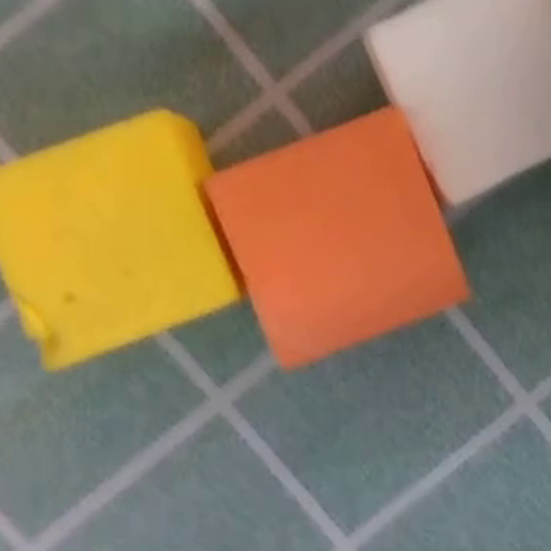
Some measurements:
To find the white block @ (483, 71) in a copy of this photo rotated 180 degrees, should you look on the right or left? Left.
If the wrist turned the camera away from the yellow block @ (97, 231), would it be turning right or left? Right.
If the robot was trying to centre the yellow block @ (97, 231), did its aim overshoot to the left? No.
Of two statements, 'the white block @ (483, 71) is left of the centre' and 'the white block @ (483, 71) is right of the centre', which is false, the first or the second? The first.
